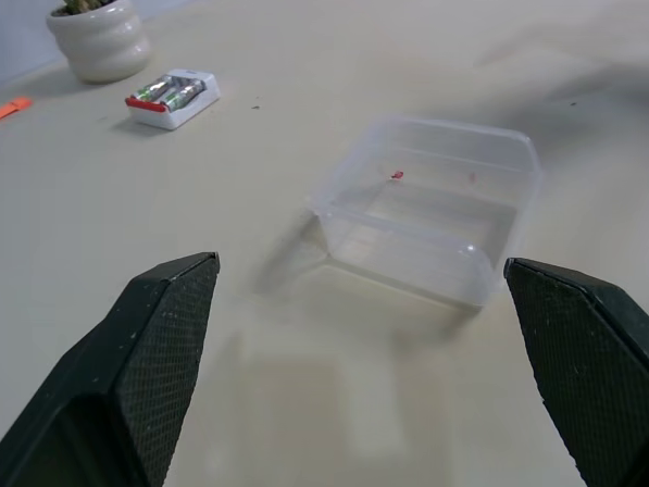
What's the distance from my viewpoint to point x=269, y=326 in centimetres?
~23.2 cm
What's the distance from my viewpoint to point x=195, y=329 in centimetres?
~8.7 cm
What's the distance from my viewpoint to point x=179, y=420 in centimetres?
~7.8 cm
